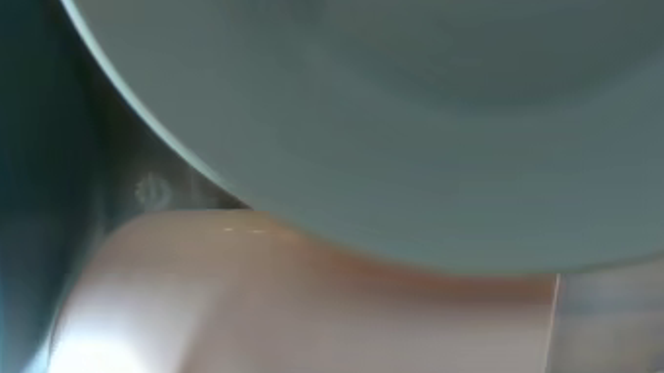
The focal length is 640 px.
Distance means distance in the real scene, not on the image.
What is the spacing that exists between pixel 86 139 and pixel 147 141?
14 millimetres

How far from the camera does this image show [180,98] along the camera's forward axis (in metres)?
0.09

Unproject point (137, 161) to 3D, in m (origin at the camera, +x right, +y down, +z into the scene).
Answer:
(-0.048, -0.006, 0.159)

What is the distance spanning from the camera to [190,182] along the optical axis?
0.16 metres

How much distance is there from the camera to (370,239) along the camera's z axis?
81 millimetres

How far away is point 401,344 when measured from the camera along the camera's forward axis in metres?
0.09

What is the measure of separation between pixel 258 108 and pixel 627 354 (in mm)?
106

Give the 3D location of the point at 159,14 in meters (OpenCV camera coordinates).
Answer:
(-0.024, -0.024, 0.090)

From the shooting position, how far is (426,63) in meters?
0.12

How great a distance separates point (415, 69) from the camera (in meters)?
0.12

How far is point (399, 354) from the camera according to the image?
0.290 feet

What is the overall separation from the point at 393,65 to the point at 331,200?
47 mm

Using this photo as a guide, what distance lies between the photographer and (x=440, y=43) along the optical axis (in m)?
0.12

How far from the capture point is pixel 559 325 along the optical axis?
0.479ft

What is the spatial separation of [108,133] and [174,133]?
86 millimetres

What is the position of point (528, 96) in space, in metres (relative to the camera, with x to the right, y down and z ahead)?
(0.037, -0.017, 0.121)

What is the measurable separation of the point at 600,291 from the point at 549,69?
55mm
